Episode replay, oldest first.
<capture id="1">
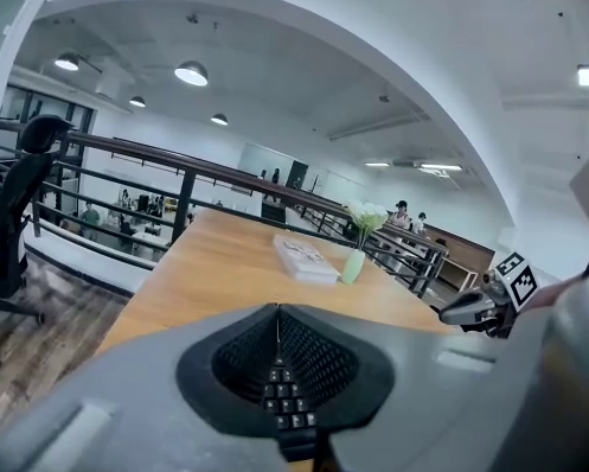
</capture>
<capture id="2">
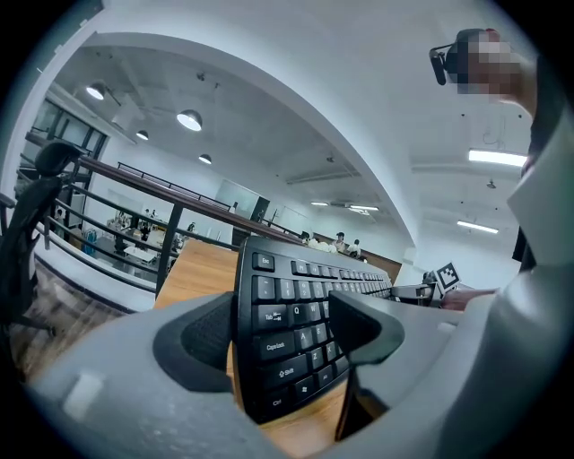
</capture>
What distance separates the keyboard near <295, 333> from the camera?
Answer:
0.087 meters
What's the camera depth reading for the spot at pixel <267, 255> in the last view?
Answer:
0.107 meters
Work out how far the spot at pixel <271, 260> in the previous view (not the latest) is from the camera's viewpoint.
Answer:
0.606 meters
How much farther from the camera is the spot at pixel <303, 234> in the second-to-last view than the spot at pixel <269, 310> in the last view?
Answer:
1.088 meters
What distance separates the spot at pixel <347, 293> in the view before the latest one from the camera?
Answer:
0.578 meters
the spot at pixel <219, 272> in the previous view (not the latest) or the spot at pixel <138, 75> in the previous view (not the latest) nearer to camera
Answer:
the spot at pixel <219, 272> in the previous view (not the latest)
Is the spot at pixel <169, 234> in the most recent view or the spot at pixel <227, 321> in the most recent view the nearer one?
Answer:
the spot at pixel <227, 321> in the most recent view
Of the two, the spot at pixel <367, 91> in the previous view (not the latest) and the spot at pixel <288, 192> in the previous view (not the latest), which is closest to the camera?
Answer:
the spot at pixel <288, 192> in the previous view (not the latest)
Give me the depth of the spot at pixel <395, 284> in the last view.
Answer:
3.988 meters
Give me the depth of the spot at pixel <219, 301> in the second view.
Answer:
0.070 meters
